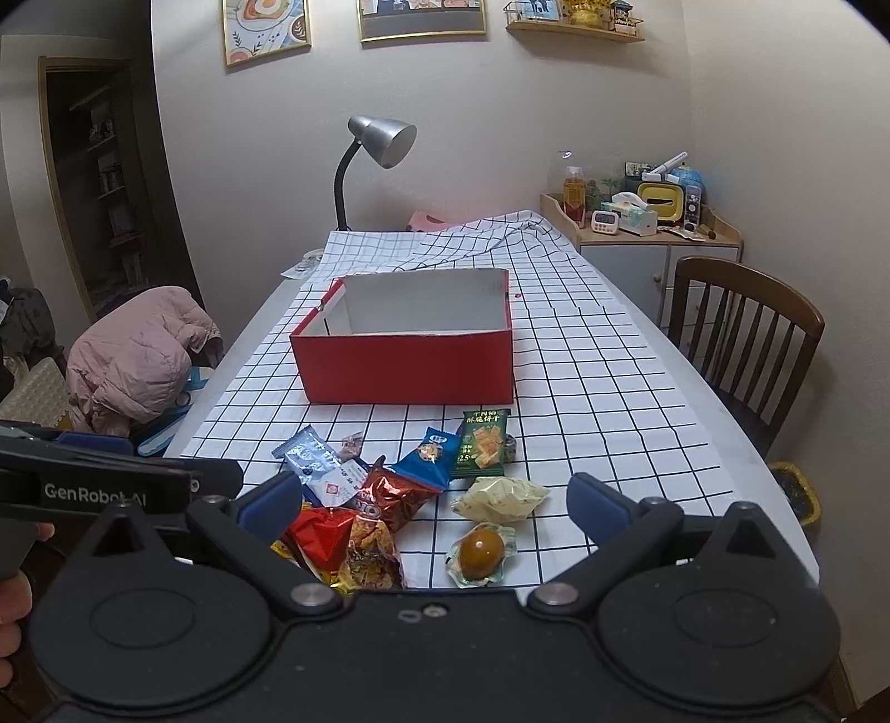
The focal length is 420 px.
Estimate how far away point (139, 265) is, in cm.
262.3
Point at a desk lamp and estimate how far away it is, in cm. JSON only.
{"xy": [387, 139], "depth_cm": 88.5}
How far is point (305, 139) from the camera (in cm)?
110.6
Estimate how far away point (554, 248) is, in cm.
100.4
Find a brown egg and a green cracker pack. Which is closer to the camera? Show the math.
Brown egg: pixel (480, 553), depth ≈ 31.9 cm
Green cracker pack: pixel (483, 430), depth ≈ 42.6 cm
Compare the depths: 31.9 < 42.6
Closer: brown egg
